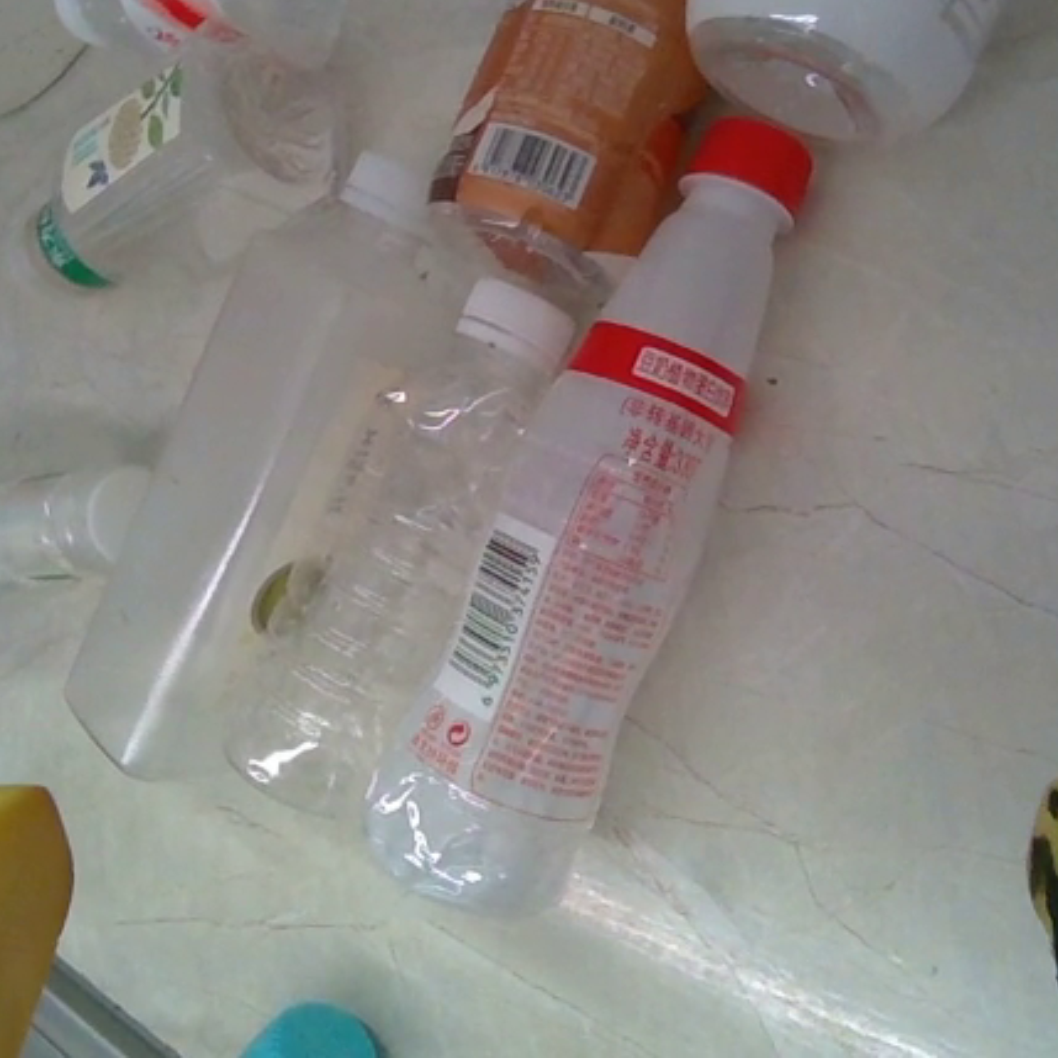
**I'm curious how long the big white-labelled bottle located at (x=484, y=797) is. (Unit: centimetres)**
The physical length of the big white-labelled bottle located at (x=484, y=797) comes to roughly 20.1 centimeters.

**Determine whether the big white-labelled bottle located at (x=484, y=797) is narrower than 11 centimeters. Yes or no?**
Yes.

